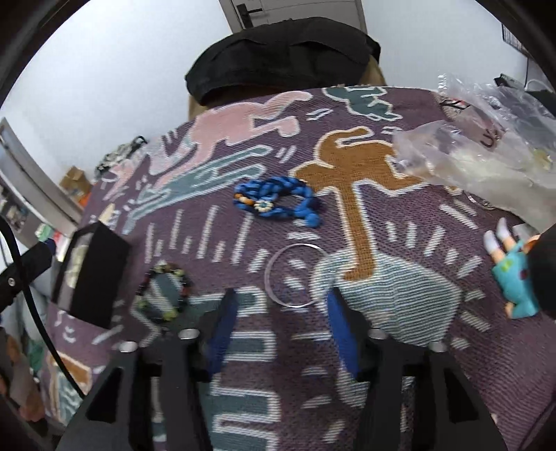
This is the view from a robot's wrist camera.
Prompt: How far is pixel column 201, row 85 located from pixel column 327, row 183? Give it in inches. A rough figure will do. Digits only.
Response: 17

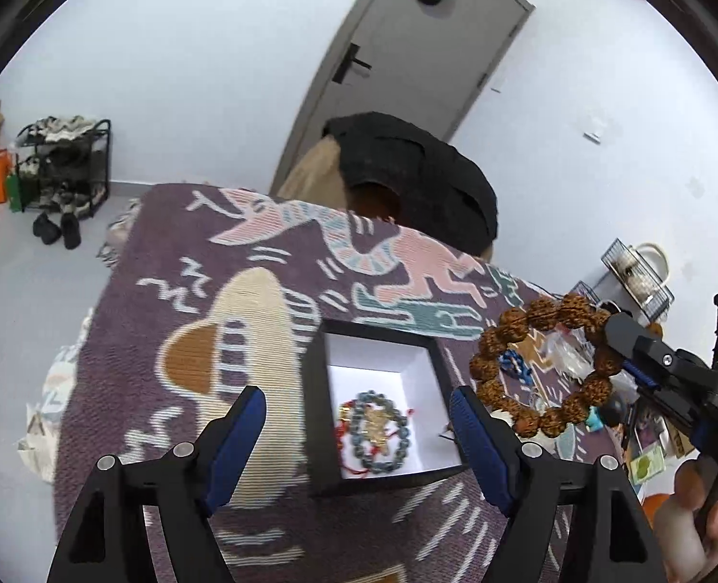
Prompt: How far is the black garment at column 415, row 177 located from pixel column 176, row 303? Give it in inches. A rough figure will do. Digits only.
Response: 21

